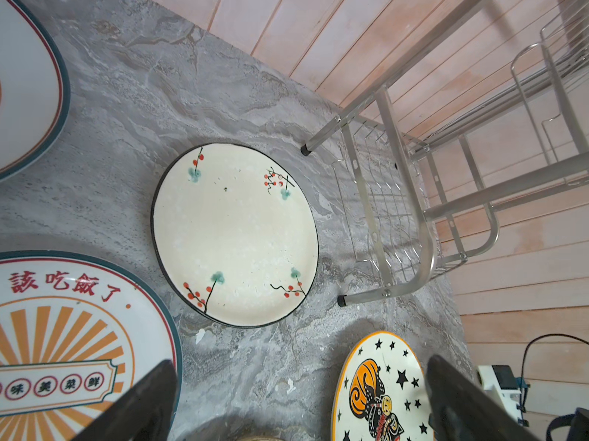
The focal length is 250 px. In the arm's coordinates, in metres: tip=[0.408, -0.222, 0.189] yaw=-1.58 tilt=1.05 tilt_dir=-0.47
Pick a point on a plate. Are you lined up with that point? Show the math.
Plate: at (234, 233)
Going straight down, the gripper lands at: (174, 361)
Gap right in the image: about 0.037 m
Gap up in the image: about 0.119 m
Image right, in the arm's axes = (cos(yaw), sin(yaw)) = (cos(-1.58), sin(-1.58)) = (-0.009, -1.000)
Image up, in the arm's axes = (-sin(yaw), cos(yaw)) = (1.000, -0.009)
Move = gap right * image right + gap up * image up = 0.037 * (-0.009, -1.000) + 0.119 * (1.000, -0.009) = (0.119, -0.038) m
Target = tip + move = (0.408, -0.222) + (0.119, -0.038) = (0.527, -0.260) m
Distance to move = sqrt(0.119^2 + (-0.038)^2) = 0.125 m
Lined up (within 0.02 m)? 0.125 >= 0.02, so no
